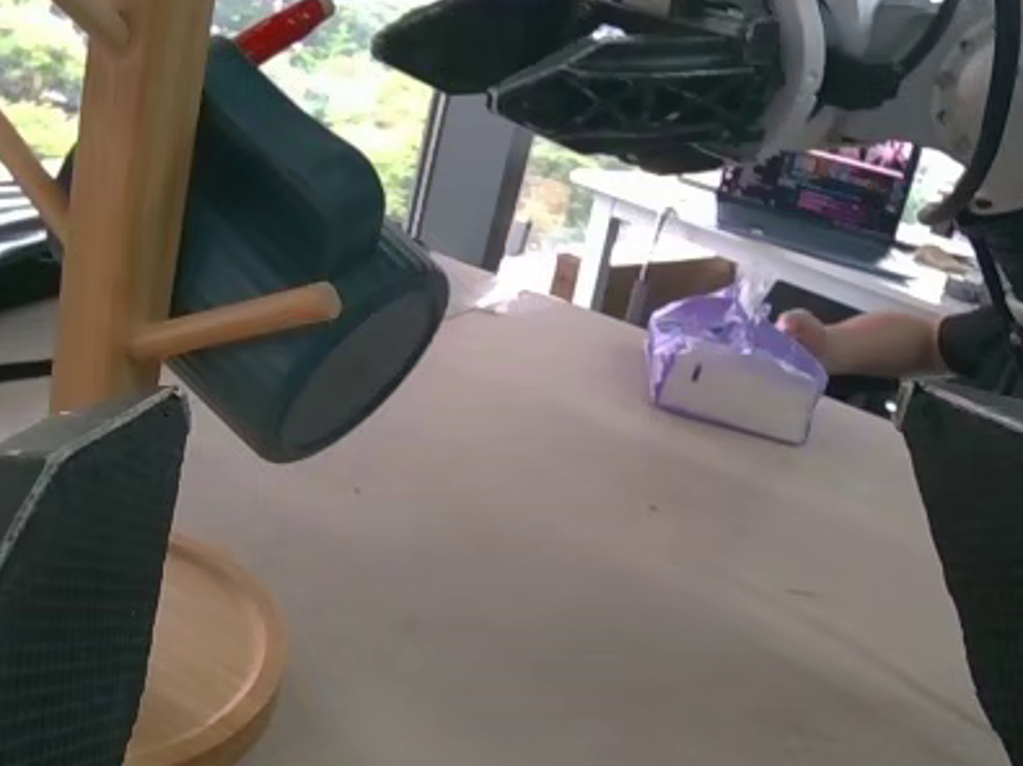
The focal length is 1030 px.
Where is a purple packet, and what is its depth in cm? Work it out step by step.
Pixel: (741, 366)
Endpoints: (649, 334), (824, 380)
Span in the image = √((824 − 649)² + (380 − 334)²) = 181 px
Actual span ≈ 11.0 cm
Depth = focal length × actual span / span in the image = 1030 × 11.0 / 181 = 62.6 cm
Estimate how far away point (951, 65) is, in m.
0.342
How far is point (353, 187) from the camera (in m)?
0.235
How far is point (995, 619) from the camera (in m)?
0.083
